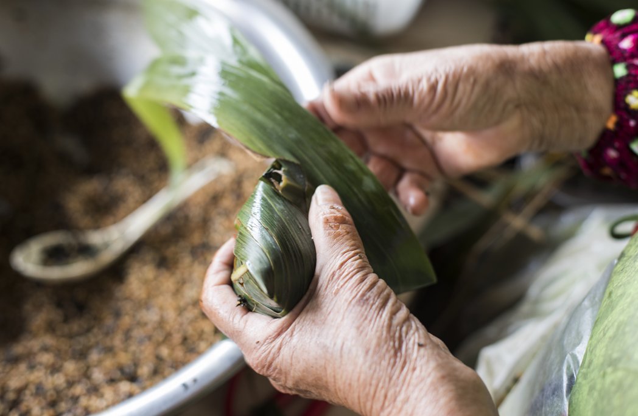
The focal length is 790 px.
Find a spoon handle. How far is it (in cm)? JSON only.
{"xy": [172, 197], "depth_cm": 49.4}
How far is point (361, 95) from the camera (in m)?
0.39
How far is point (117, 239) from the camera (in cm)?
50.2
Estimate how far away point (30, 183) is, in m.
0.54
